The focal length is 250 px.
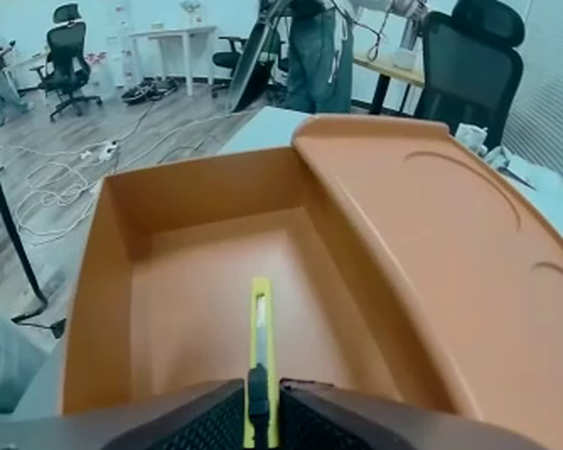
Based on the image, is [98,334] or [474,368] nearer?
[474,368]

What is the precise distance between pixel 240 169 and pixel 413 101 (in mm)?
3324

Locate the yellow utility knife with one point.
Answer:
(260,349)

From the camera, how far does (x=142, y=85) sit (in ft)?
9.445

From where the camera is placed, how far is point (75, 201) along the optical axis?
1.333 metres

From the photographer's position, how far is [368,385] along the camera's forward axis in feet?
0.373

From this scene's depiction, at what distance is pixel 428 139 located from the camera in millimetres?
194

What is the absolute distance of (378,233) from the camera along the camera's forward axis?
4.23 inches

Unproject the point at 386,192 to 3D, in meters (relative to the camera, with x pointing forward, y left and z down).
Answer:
(0.131, -0.056, -0.017)

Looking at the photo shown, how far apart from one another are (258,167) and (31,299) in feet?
4.437

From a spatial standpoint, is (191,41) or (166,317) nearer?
(166,317)

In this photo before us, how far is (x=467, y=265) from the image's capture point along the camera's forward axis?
0.328 ft

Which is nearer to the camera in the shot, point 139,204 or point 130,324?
point 130,324

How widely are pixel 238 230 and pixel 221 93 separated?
3127 millimetres

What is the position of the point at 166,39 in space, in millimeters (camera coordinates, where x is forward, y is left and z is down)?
(2701, 1397, -2391)

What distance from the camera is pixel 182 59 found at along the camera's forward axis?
286.3 cm

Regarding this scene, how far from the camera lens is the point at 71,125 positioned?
86.50 inches

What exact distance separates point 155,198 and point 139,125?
252.2 cm
